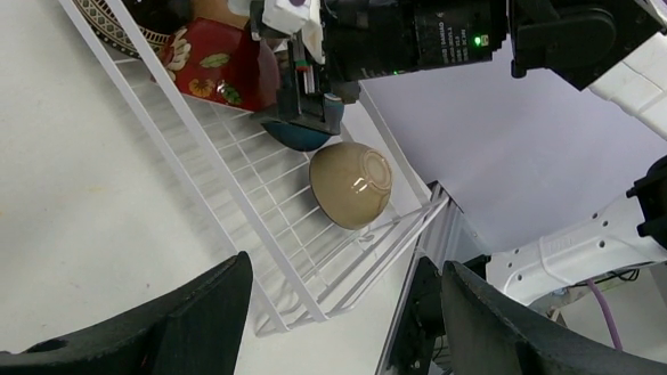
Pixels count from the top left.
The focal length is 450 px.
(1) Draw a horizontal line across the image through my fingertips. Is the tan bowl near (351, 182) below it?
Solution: no
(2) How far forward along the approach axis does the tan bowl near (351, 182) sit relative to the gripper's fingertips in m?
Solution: 0.271
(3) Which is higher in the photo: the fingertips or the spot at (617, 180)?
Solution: the spot at (617, 180)
